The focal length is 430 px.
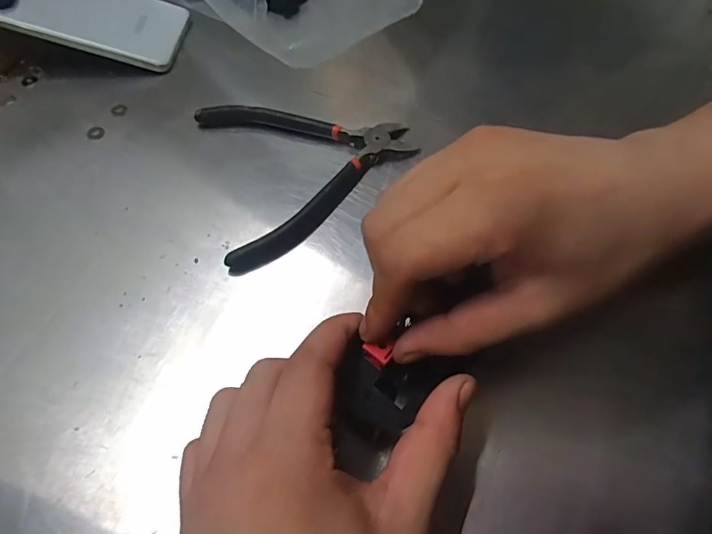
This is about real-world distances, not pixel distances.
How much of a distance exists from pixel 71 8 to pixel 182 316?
27.1cm

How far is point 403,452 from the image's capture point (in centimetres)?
16.0

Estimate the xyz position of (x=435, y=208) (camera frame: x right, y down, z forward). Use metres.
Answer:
(0.027, -0.020, 0.150)

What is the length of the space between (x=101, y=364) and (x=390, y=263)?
0.250m

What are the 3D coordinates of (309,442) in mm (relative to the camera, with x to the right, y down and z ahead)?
(-15, 57, 140)

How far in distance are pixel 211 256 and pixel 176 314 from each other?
4.0cm

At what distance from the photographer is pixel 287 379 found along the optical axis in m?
0.156

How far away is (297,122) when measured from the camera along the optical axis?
0.982 ft

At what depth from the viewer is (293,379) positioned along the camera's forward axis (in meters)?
0.155

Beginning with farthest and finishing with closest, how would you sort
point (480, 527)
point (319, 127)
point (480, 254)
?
point (480, 527) → point (319, 127) → point (480, 254)

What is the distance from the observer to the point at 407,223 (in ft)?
0.512

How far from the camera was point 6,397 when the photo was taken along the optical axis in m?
0.264

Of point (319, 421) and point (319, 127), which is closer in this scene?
point (319, 421)

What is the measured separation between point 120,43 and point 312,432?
0.340m

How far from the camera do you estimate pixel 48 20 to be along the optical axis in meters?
0.322

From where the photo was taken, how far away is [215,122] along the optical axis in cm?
30.6

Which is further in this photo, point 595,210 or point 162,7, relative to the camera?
point 162,7

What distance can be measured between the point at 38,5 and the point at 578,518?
1.910 feet

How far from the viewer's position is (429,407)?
0.560 feet

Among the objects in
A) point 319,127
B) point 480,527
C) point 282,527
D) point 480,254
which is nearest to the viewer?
point 282,527

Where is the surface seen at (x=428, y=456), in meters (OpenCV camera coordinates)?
(0.027, 0.070, 0.159)

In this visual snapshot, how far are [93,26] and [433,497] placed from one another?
0.392 metres

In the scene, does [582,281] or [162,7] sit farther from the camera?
[162,7]
